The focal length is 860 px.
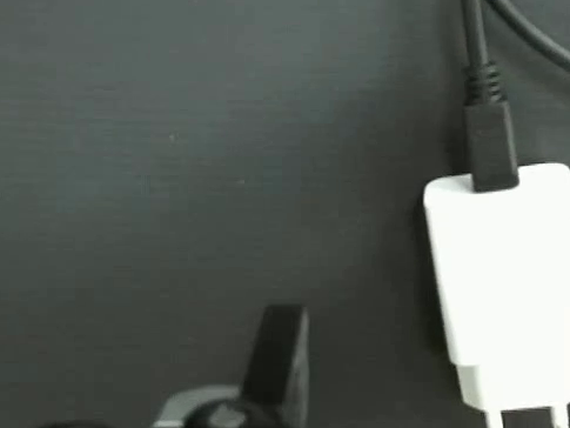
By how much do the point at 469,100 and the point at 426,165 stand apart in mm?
23

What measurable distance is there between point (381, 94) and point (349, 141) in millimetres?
16

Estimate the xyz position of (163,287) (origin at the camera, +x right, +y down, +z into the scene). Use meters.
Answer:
(-0.035, 0.022, 0.257)

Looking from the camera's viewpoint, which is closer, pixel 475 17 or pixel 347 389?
pixel 475 17

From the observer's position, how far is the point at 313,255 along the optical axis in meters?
0.249

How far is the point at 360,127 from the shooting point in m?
0.235

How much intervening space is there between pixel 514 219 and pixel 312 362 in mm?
78

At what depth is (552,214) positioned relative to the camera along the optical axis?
224mm

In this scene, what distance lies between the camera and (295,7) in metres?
0.226

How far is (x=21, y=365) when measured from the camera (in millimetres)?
270

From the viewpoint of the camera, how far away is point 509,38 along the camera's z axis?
22.3cm

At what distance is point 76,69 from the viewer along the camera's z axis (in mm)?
237

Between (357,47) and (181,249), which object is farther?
(181,249)

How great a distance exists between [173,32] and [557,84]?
10.2 cm

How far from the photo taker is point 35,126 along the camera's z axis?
0.243m

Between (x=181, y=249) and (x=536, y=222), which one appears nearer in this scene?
(x=536, y=222)

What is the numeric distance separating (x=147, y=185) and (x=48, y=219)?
0.100 feet

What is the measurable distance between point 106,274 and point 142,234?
0.017 m

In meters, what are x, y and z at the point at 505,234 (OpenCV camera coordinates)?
(0.059, 0.005, 0.225)

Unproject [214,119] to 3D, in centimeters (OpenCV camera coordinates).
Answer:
(-1.8, -2.6, 23.8)

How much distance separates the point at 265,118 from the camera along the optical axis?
23.7cm

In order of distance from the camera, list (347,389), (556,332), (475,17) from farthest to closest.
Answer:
(347,389) → (556,332) → (475,17)

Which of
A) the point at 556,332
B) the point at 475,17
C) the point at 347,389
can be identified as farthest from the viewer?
the point at 347,389
